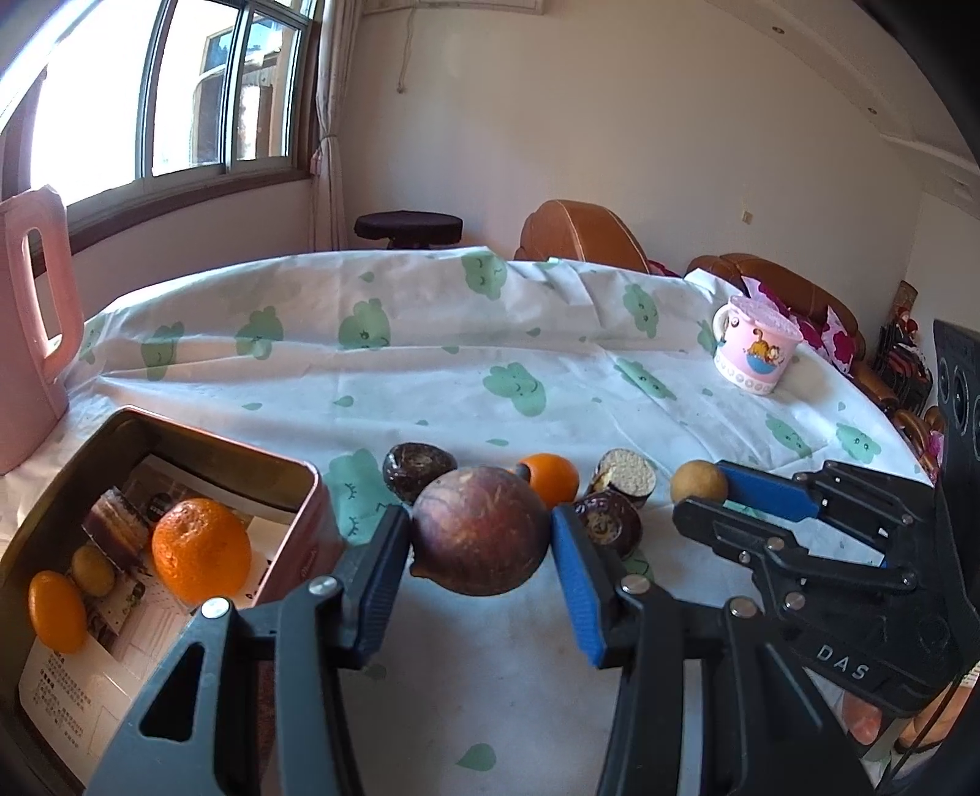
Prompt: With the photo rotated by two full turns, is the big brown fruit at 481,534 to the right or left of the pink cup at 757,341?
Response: Left

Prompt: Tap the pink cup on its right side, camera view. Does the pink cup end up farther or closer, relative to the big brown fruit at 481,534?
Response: Closer

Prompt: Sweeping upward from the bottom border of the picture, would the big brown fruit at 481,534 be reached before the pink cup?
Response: Yes

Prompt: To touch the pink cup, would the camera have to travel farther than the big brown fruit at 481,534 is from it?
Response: Yes

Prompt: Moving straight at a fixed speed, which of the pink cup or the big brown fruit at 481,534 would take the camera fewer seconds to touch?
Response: The big brown fruit

